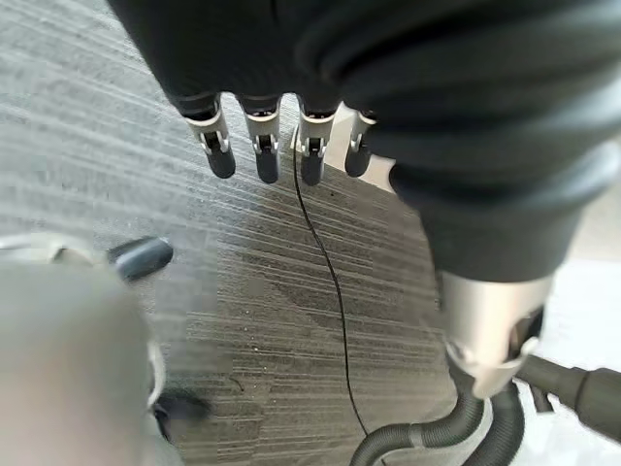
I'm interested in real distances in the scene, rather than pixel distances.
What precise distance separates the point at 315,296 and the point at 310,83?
2.192ft

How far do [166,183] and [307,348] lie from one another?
470 mm

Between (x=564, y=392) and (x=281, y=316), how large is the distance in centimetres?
50.0

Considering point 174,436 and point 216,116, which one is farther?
point 174,436

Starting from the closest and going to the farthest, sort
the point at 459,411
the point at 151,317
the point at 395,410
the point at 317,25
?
the point at 317,25 < the point at 459,411 < the point at 151,317 < the point at 395,410

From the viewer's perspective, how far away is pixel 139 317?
0.557ft

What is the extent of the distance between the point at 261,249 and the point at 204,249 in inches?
4.55

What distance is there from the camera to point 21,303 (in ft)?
0.400

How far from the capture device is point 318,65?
6.2 centimetres

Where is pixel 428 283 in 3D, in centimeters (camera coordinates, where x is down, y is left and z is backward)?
(10.0, -32.5, -88.2)

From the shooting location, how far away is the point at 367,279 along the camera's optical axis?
0.785 metres

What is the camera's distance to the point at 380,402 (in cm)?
85.1

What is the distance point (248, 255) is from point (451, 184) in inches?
23.87

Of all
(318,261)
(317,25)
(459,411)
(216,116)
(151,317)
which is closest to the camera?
(317,25)

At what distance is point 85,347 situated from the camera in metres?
0.131

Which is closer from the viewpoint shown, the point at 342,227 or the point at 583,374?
the point at 583,374

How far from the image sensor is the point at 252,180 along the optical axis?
2.067 feet

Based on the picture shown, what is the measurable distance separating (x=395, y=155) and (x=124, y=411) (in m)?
0.167

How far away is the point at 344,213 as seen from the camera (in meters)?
0.736

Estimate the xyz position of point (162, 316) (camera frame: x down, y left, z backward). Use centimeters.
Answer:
(12.7, 29.4, -58.2)

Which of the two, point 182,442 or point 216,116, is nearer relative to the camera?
point 216,116

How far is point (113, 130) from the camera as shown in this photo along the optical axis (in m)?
0.520

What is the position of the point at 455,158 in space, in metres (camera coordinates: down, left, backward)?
(-0.016, -0.025, -0.054)
